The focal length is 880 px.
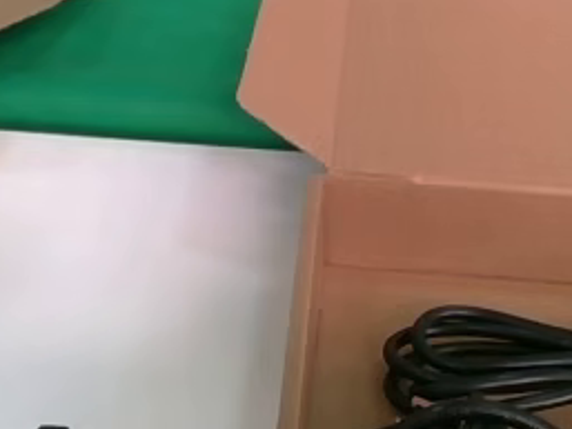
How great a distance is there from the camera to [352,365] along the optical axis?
380 mm

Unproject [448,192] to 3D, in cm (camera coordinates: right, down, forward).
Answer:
(7.4, -1.1, 39.6)

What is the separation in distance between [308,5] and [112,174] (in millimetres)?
143

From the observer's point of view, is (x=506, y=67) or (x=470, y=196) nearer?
(x=470, y=196)

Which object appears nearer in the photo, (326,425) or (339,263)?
(326,425)

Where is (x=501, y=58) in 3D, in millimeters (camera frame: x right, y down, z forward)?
(115, -83, 455)

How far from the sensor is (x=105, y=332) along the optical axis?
0.39 metres

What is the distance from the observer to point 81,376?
37.3cm

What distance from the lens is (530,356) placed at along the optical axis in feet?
1.16

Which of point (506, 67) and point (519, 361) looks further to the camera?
point (506, 67)

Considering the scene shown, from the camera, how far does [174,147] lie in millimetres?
510

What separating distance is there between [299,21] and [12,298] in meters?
0.20

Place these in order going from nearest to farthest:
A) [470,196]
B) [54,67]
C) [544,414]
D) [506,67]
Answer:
[544,414] → [470,196] → [506,67] → [54,67]

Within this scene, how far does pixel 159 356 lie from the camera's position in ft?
1.26

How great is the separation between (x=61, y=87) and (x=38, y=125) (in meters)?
0.03

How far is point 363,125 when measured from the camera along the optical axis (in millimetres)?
417

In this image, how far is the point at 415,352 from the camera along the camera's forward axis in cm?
36.8

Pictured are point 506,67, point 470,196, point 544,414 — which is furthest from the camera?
point 506,67

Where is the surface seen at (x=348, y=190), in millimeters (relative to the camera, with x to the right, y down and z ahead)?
(29, -12, 402)

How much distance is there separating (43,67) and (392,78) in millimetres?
240

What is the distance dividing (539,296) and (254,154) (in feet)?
0.59

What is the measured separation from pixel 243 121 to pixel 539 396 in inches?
9.89

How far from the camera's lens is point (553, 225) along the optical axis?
401 mm
